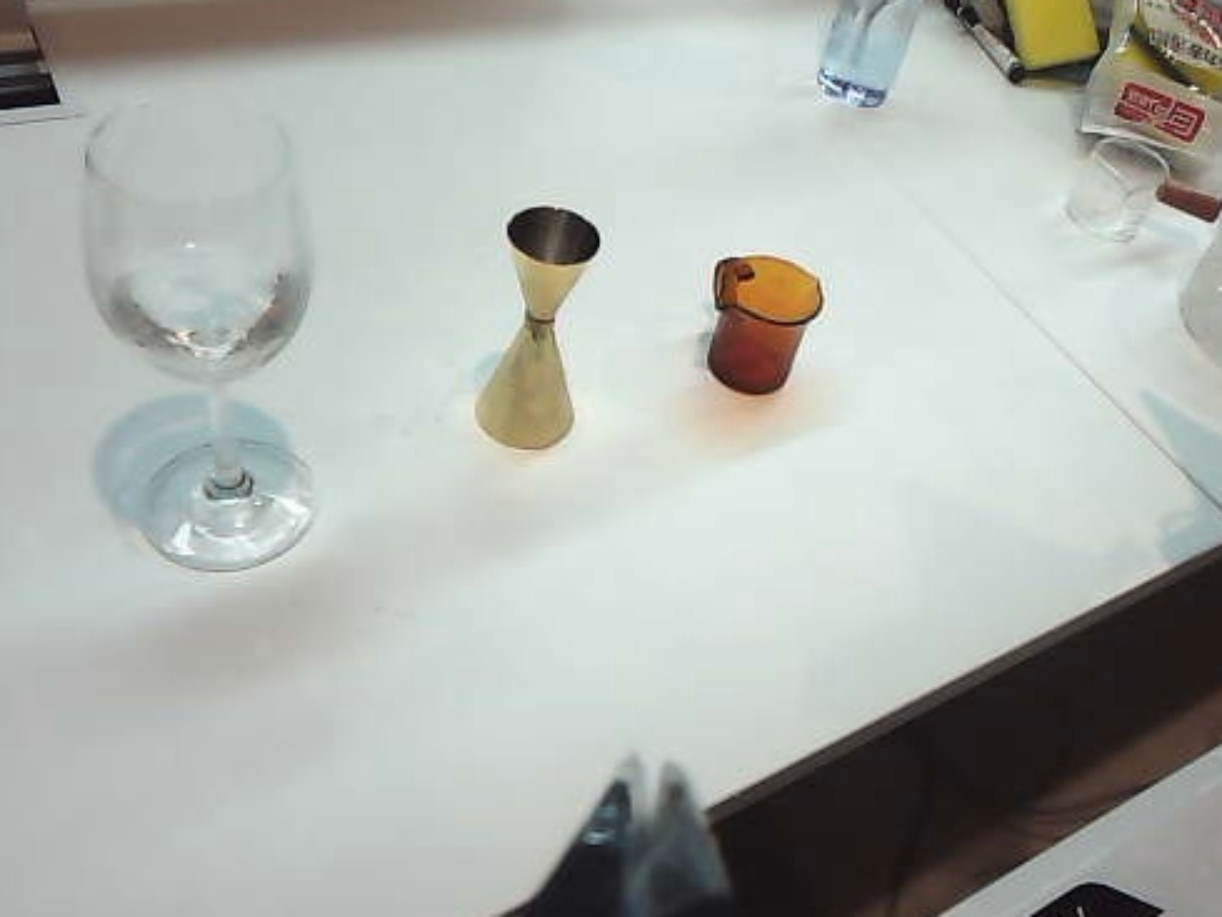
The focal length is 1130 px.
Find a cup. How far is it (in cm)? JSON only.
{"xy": [765, 298], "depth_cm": 65.7}
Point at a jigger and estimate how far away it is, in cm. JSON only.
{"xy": [526, 411], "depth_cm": 59.1}
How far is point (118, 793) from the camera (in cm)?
43.4
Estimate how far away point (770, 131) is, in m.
0.874
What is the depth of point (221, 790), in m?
0.444
